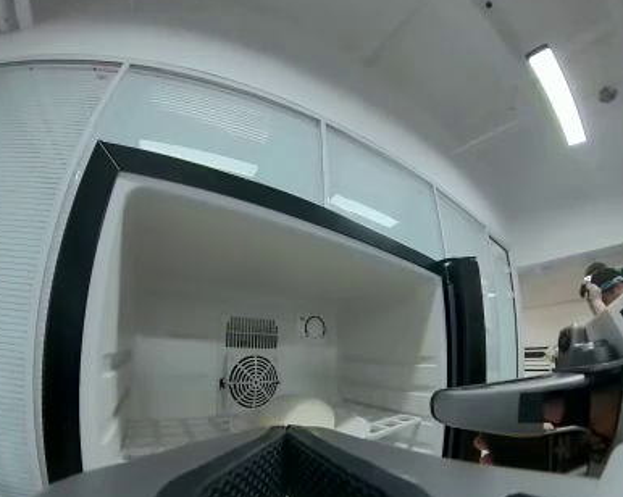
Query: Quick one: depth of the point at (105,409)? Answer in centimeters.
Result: Approximately 9.0 cm.
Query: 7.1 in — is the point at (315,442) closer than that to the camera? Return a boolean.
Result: True
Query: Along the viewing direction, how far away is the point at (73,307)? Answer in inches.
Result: Approximately 3.4 in.
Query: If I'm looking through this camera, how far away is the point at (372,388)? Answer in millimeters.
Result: Approximately 337 mm.
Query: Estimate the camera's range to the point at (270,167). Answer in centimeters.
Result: Approximately 112.3 cm.
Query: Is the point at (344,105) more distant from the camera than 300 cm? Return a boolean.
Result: False
